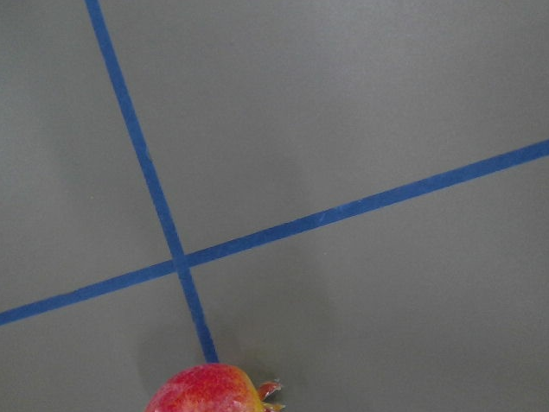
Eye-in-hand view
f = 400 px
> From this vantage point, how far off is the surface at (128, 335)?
Roughly 11.9 inches.
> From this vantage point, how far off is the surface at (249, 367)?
Roughly 11.4 inches.
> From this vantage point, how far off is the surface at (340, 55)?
Roughly 10.7 inches.
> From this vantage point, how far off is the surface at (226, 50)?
Roughly 11.2 inches.
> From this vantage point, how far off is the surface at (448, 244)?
Roughly 10.5 inches.
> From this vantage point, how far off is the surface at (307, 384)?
Roughly 11.2 inches.
